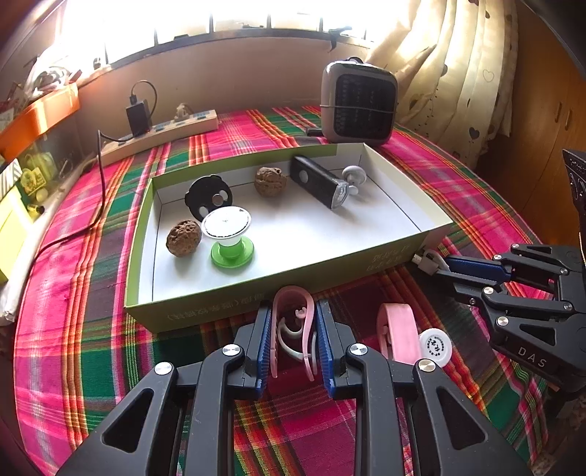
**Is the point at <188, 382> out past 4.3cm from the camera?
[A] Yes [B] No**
[A]

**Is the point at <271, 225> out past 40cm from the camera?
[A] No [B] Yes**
[A]

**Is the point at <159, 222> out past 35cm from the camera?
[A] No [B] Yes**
[A]

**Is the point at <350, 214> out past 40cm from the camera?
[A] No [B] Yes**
[A]

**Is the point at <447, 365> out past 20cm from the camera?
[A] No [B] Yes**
[A]

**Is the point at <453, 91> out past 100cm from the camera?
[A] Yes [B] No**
[B]

